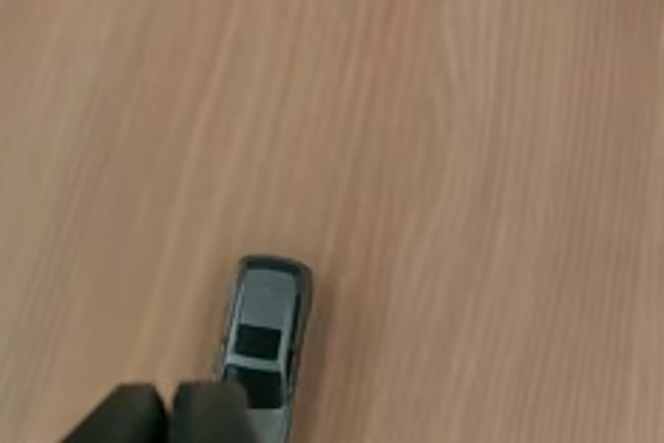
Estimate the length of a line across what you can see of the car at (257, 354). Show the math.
Real size ≈ 2.4 cm
Opposite edges: (223, 348), (298, 362)
Apparent size = √((298 − 223)² + (362 − 348)²) = 76 px
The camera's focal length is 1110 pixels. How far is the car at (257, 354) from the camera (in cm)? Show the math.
Depth = focal length × real size ÷ apparent size = 1110 × 2.4 ÷ 76 = 35.1 cm
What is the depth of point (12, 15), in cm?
40.5
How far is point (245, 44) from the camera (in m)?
0.407
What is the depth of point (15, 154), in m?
0.384
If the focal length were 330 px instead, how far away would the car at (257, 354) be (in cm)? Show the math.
Depth = focal length × real size ÷ apparent size = 330 × 2.4 ÷ 76 = 10.4 cm
